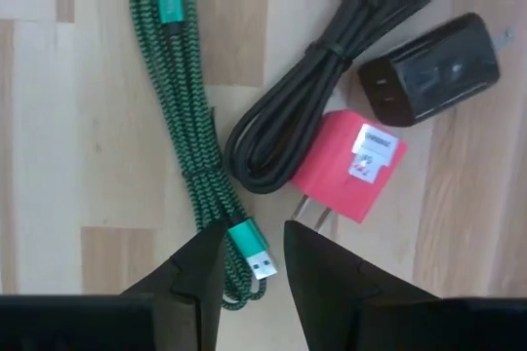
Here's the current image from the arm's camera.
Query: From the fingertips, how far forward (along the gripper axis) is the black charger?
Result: 35 mm
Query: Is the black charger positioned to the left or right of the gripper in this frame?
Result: right
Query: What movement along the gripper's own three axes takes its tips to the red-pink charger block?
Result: right by 38 mm, then up by 15 mm, then forward by 26 mm
